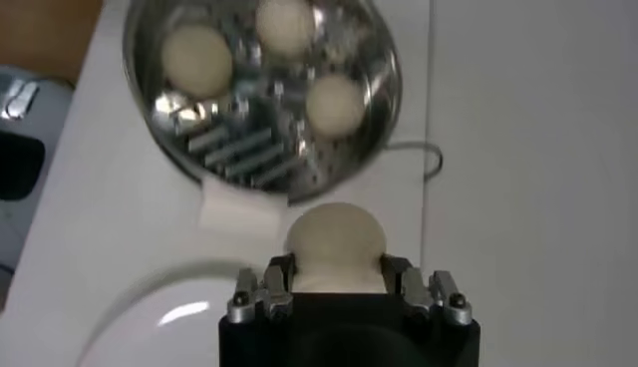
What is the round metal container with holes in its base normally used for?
It is normally used for steaming or draining food.
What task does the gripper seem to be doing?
Moving pale, round bun-like items
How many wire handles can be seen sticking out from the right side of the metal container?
One
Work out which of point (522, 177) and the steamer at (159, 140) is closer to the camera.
The steamer at (159, 140).
